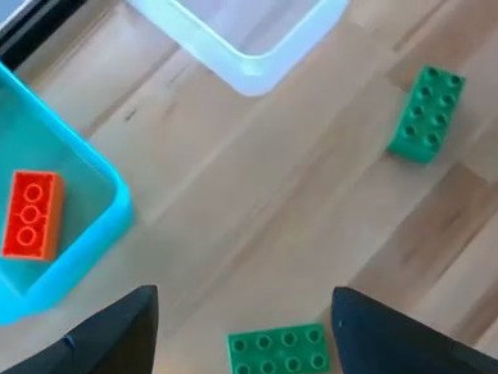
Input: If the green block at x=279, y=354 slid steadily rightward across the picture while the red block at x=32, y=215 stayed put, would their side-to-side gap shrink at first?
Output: no
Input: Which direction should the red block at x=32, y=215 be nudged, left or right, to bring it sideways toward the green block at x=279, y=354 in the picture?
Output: right
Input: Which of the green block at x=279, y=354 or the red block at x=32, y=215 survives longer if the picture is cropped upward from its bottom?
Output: the red block
